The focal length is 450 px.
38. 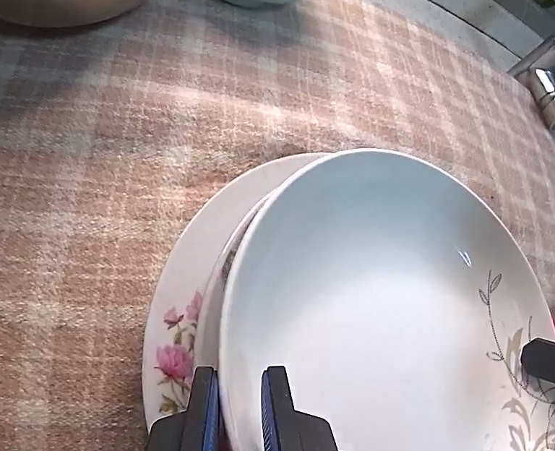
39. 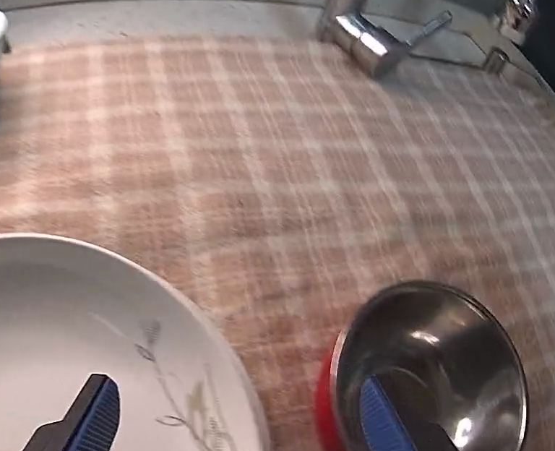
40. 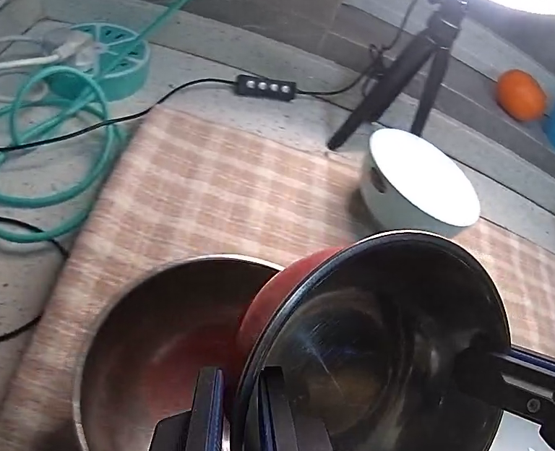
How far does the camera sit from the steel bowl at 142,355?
21 centimeters

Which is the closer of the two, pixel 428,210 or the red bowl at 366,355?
The red bowl at 366,355

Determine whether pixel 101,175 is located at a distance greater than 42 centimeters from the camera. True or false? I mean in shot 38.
False

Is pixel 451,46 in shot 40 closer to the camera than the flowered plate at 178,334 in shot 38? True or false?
False

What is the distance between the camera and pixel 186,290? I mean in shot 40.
22 centimeters

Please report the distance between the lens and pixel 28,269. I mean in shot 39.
17 centimeters

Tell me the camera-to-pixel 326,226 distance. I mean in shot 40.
36 centimeters

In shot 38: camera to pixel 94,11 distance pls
18 centimeters

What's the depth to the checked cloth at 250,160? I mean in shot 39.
29 centimeters

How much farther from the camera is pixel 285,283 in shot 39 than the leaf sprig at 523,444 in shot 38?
8 centimeters

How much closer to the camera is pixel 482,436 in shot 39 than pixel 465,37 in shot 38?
30 centimeters

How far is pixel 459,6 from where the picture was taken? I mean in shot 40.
35 centimeters

